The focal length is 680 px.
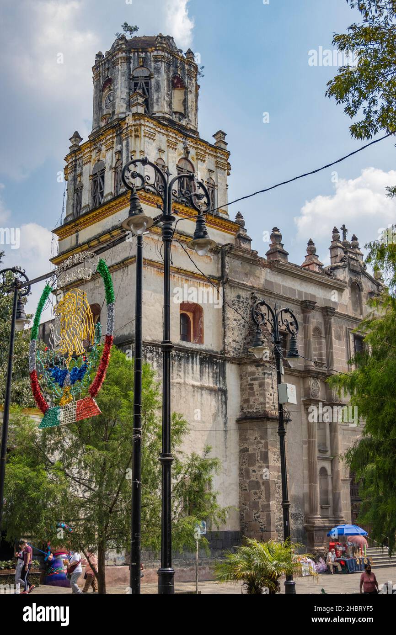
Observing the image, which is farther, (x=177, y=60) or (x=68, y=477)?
(x=177, y=60)

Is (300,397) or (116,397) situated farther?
(300,397)

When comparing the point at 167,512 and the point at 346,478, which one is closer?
the point at 167,512

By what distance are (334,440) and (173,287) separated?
9.41m

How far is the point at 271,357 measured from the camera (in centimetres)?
2467

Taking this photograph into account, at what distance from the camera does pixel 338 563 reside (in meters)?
23.8

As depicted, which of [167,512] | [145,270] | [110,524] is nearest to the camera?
[167,512]

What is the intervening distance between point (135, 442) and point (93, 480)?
4.55 metres

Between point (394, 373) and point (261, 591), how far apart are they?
174 inches

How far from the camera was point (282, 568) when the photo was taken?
11.3 meters

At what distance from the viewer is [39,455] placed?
48.1 ft

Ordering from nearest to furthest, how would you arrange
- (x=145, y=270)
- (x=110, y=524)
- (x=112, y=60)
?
(x=110, y=524) → (x=145, y=270) → (x=112, y=60)

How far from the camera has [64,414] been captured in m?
13.2

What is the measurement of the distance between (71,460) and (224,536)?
31.2ft

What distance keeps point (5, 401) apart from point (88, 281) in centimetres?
1032

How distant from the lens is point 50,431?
14836 millimetres

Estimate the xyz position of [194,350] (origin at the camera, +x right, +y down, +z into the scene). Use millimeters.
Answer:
(-115, 1099, 22922)

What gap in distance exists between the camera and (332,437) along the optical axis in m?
27.0

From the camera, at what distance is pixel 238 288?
2517cm

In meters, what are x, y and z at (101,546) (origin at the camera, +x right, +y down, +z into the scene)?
(-1.95, 4.64, 13.79)

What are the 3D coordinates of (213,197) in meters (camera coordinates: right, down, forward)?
(0.60, -4.67, 26.55)

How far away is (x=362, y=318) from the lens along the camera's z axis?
101ft

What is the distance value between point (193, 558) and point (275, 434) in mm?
4976
